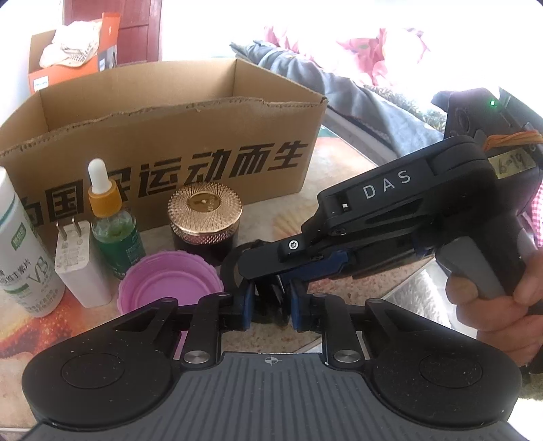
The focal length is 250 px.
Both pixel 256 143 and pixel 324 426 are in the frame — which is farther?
pixel 256 143

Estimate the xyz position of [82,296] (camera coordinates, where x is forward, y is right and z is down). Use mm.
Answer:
(133, -130, 50)

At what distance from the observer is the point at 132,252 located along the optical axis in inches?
5.94

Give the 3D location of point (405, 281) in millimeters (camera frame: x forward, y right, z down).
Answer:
(213, 125, 54)

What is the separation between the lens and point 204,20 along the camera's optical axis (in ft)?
4.545

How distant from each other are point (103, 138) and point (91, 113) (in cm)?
21.4

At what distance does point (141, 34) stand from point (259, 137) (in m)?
1.910

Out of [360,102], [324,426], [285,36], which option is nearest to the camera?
[324,426]

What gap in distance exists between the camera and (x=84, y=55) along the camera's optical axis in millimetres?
709

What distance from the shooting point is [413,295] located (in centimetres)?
20.4

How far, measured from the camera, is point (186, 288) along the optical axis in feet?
0.554

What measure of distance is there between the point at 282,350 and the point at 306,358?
0.105m

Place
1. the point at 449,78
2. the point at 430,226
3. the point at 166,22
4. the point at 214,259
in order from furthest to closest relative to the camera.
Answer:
the point at 166,22 → the point at 449,78 → the point at 214,259 → the point at 430,226

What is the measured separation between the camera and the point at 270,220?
242 mm

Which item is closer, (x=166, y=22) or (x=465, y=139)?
(x=465, y=139)

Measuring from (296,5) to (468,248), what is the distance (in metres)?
2.207

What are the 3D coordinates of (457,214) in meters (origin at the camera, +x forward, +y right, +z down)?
(0.103, 0.092, -0.004)

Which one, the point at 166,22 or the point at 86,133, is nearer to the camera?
the point at 86,133

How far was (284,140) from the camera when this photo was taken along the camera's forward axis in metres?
0.214

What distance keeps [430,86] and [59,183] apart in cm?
92.6

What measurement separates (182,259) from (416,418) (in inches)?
6.37

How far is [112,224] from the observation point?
0.437 feet

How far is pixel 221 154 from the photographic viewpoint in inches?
7.54
